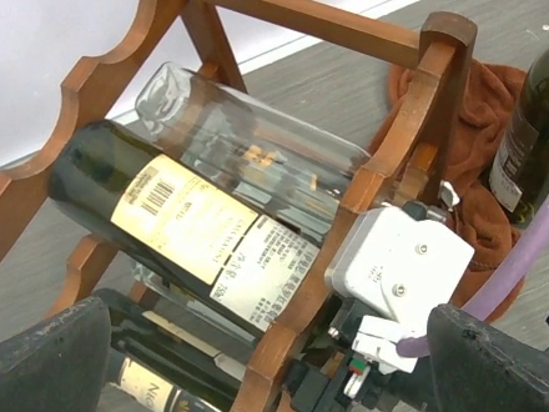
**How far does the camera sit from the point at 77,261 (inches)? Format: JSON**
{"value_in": 17.0}

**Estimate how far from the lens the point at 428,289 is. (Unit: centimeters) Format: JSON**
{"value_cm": 21.6}

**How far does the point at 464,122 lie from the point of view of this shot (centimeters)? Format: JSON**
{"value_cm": 54.0}

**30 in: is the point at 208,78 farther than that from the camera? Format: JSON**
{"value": false}

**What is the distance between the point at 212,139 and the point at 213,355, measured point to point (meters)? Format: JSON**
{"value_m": 0.185}

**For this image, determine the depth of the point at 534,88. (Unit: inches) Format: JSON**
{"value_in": 15.2}

